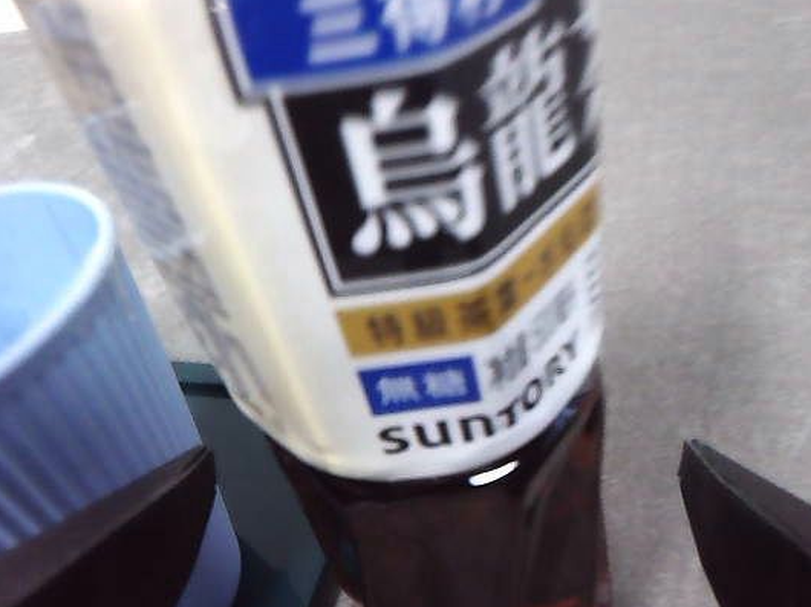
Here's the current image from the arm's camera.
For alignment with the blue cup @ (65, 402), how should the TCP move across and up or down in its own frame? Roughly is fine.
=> You point straight at the blue cup @ (65, 402) after moving 67 mm to the left and 12 mm up.
